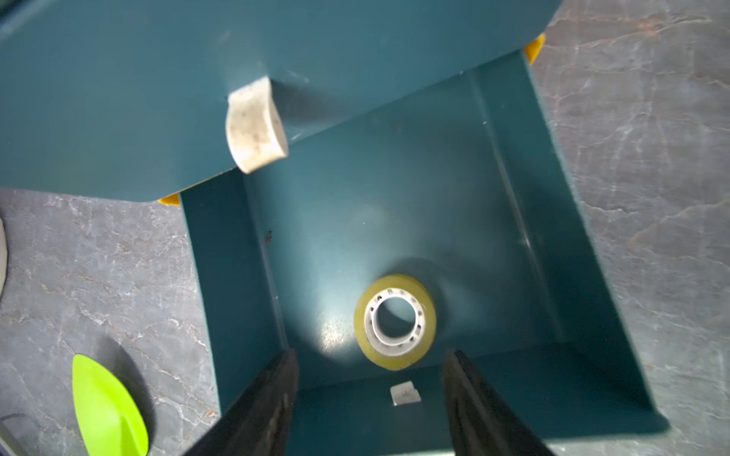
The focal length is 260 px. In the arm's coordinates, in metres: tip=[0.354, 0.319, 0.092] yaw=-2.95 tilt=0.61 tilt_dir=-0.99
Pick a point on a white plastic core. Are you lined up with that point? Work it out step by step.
White plastic core: pixel (395, 342)
Where the gripper would land, going straight down: (397, 316)
Gap right in the image ≈ -0.001 m
Gap up in the image ≈ -0.013 m
Image right, in the arm's axes = (cos(yaw), sin(yaw)) = (cos(-2.95), sin(-2.95)) = (-0.982, -0.190)
Image up, in the arm's axes = (-sin(yaw), cos(yaw)) = (0.190, -0.982)
Move = gap right × image right + gap up × image up = -0.001 × (-0.982, -0.190) + (-0.013) × (0.190, -0.982) = (-0.001, 0.013) m
New position = tip + move = (0.354, 0.319) + (-0.001, 0.013) = (0.353, 0.332) m
Distance to move = √((-0.001)² + 0.013²) = 0.013 m
Lined up (within 0.02 m)? 0.013 < 0.02, so yes
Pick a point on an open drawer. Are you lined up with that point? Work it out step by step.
Open drawer: pixel (513, 236)
Where the gripper would land, going straight down: (397, 316)
Gap right in the image ≈ 0.071 m
Gap up in the image ≈ 0.048 m
Image right, in the arm's axes = (cos(yaw), sin(yaw)) = (cos(-2.95), sin(-2.95)) = (-0.982, -0.190)
Image up, in the arm's axes = (-sin(yaw), cos(yaw)) = (0.190, -0.982)
Move = gap right × image right + gap up × image up = 0.071 × (-0.982, -0.190) + 0.048 × (0.190, -0.982) = (-0.061, -0.061) m
New position = tip + move = (0.354, 0.319) + (-0.061, -0.061) = (0.293, 0.258) m
Distance to move = √((-0.061)² + (-0.061)²) = 0.086 m
Lined up (within 0.02 m)? 0.086 ≥ 0.02, so no
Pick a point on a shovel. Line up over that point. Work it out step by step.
Shovel: pixel (106, 407)
Where the gripper would land, going straight down: (397, 316)
Gap right in the image ≈ -0.256 m
Gap up in the image ≈ -0.089 m
Image right, in the arm's axes = (cos(yaw), sin(yaw)) = (cos(-2.95), sin(-2.95)) = (-0.982, -0.190)
Image up, in the arm's axes = (-sin(yaw), cos(yaw)) = (0.190, -0.982)
Move = gap right × image right + gap up × image up = -0.256 × (-0.982, -0.190) + (-0.089) × (0.190, -0.982) = (0.234, 0.136) m
New position = tip + move = (0.354, 0.319) + (0.234, 0.136) = (0.588, 0.455) m
Distance to move = √(0.234² + 0.136²) = 0.271 m
Lined up before moving (within 0.02 m)? 0.271 ≥ 0.02, so no
